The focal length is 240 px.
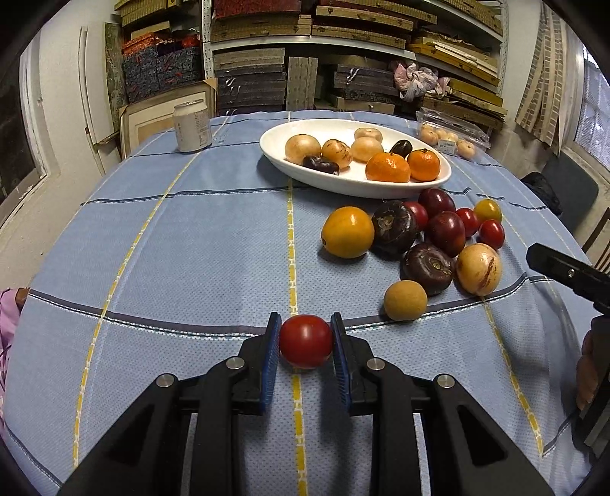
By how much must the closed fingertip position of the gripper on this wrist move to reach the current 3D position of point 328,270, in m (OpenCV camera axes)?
(0.017, -0.027, 0.045)

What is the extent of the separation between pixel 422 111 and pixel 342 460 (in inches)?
23.44

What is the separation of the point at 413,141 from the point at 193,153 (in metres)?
0.374

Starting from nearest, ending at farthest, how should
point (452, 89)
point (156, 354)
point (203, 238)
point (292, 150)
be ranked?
point (156, 354) → point (203, 238) → point (292, 150) → point (452, 89)

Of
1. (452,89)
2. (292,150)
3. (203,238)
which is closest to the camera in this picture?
(203,238)

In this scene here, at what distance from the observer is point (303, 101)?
3.689ft

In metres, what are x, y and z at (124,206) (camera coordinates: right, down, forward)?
(-0.234, -0.069, 0.228)

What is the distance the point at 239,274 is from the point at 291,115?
1.587 ft

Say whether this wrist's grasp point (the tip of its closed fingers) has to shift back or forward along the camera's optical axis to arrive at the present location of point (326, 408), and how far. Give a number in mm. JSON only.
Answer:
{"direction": "back", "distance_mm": 22}

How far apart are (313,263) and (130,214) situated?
227 mm

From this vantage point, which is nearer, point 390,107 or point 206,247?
point 206,247

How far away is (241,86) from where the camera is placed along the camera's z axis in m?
1.006

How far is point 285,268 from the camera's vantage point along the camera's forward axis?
175mm

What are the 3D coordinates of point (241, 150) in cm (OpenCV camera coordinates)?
(-10.4, -17.4, 33.6)

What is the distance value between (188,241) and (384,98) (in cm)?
139.9

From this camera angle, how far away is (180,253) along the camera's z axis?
0.596 feet

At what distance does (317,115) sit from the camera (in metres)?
0.503

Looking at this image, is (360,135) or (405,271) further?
(360,135)

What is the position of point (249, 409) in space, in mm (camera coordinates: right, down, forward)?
(-19, 49, 64)

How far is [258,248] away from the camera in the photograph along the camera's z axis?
18.8 centimetres

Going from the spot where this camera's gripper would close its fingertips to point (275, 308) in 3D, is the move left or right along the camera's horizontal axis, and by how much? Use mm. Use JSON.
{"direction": "left", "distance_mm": 21}

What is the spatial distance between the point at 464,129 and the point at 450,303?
0.471m

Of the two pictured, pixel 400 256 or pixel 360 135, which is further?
pixel 360 135

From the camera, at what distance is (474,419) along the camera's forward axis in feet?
0.145

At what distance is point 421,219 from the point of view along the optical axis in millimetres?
183

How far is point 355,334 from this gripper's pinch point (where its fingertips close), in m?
0.035

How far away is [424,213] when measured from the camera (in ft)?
0.607
